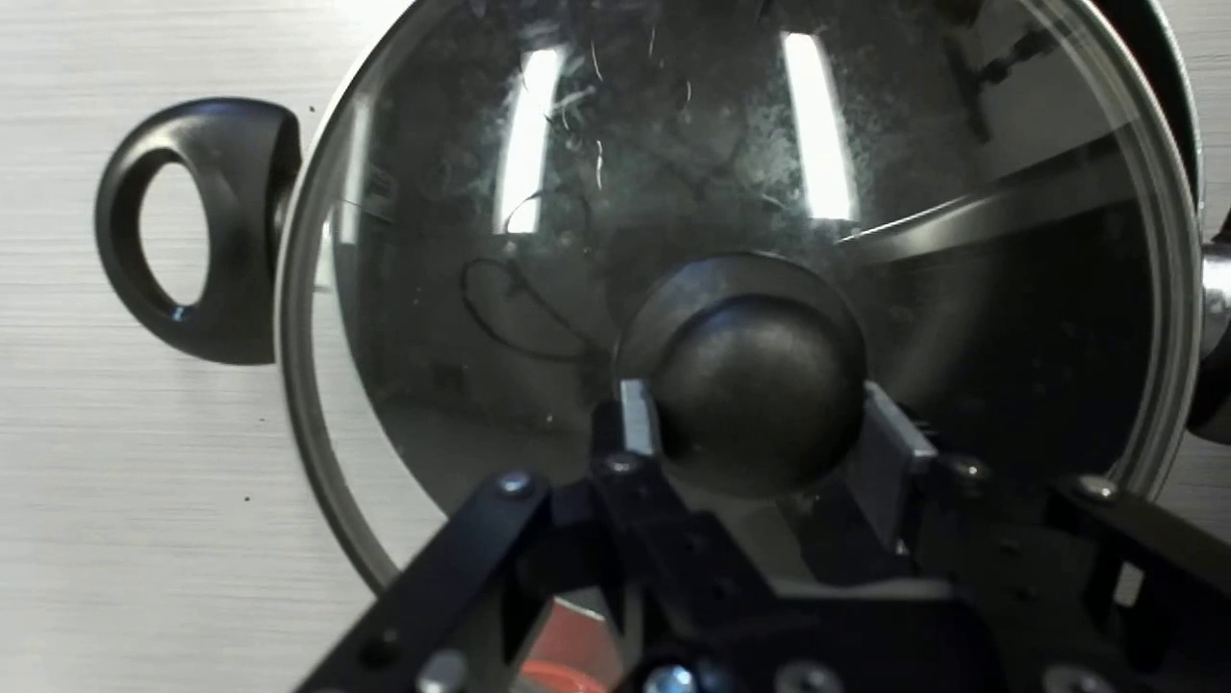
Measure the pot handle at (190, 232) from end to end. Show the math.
True size ≈ 7.6 cm
Edge pixels: (175, 346), (209, 99)
Size in pixels = √((209 − 175)² + (346 − 99)²) = 249 px
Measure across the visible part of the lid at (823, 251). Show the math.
True size ≈ 26.2 cm
Edge pixels: (279, 302), (1191, 217)
Size in pixels = √((1191 − 279)² + (302 − 217)²) = 916 px
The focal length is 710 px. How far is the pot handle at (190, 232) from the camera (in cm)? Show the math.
Depth = focal length × true size ÷ size in pixels = 710 × 7.6 ÷ 249 = 21.7 cm
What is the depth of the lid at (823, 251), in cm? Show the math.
Depth = focal length × true size ÷ size in pixels = 710 × 26.2 ÷ 916 = 20.3 cm
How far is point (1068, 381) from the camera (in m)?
0.206
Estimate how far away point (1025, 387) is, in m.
0.207
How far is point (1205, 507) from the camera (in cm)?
31.7
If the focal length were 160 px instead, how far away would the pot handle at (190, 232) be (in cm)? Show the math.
Depth = focal length × true size ÷ size in pixels = 160 × 7.6 ÷ 249 = 4.9 cm
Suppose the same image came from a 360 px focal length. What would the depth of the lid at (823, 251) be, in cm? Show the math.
Depth = focal length × true size ÷ size in pixels = 360 × 26.2 ÷ 916 = 10.3 cm
